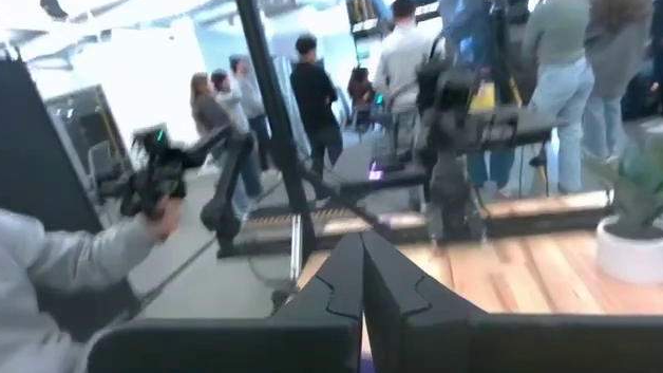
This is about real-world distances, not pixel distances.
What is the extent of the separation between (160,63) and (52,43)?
1131 mm

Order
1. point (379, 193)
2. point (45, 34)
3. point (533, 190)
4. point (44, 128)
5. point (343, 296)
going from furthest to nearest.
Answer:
1. point (45, 34)
2. point (44, 128)
3. point (533, 190)
4. point (379, 193)
5. point (343, 296)

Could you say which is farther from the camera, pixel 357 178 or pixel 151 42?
pixel 151 42

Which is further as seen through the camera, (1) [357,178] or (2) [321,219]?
(1) [357,178]

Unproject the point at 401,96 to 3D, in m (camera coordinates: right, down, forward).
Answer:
(0.495, -0.632, 2.402)

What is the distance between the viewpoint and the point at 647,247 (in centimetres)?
52.1

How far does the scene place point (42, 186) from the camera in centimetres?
168.9

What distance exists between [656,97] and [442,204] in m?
4.361

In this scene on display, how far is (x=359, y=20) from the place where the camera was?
4.485 meters

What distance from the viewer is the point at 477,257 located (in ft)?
2.317

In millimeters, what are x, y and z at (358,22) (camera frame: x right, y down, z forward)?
(357, -2165, 4497)

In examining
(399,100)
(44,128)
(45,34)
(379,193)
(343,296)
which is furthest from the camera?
(45,34)

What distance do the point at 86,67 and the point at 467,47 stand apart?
183.01 inches

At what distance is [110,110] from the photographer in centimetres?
423.2

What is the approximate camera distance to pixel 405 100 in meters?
2.409

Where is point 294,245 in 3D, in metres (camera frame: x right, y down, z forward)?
(-0.090, 0.143, 0.823)

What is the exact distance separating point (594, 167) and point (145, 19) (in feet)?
16.793

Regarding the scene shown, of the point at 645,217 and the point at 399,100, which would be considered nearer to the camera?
the point at 645,217

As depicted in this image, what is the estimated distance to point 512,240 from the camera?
28.97 inches

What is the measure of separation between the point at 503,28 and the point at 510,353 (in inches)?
57.22

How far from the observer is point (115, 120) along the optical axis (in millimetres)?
4356

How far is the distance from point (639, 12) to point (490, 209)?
248.3cm

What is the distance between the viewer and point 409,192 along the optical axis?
46.05 inches
